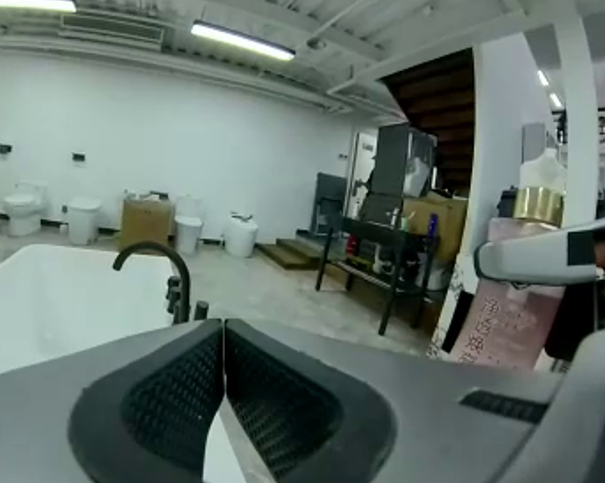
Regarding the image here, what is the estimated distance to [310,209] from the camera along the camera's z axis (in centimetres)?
461.8

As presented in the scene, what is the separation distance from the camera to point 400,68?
2801mm

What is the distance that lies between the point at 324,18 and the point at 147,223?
296.0 cm

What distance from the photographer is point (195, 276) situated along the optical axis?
2.559 meters

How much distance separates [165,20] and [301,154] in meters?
2.840

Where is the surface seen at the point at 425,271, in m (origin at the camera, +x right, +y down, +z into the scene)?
(1.074, 0.275, 2.396)

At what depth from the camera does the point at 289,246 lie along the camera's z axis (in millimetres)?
4107

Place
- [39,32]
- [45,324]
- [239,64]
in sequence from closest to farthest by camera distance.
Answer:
1. [45,324]
2. [39,32]
3. [239,64]

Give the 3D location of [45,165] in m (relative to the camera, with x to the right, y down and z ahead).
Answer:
(-3.299, -0.905, 2.321)

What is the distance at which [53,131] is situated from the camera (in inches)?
89.64

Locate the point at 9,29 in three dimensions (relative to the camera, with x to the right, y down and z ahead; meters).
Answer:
(-3.614, -2.711, 1.372)

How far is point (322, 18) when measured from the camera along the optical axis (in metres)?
2.277

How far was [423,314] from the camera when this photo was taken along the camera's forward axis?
249.9cm

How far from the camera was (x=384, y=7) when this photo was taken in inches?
79.75

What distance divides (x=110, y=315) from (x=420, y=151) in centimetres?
326.5

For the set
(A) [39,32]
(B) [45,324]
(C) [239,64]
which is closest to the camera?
(B) [45,324]

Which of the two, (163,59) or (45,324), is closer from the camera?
(45,324)

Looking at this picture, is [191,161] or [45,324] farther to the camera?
[191,161]

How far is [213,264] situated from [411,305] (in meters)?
2.188

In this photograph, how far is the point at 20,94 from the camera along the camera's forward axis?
186.4 cm

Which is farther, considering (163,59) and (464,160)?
(464,160)

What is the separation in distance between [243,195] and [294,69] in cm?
206.3

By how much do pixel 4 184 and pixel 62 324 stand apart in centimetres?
323.5
